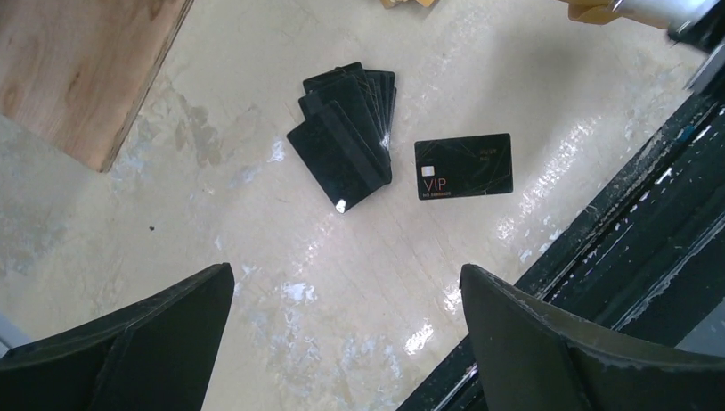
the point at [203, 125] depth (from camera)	363 mm
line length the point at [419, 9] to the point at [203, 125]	225 mm
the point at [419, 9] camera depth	336 mm
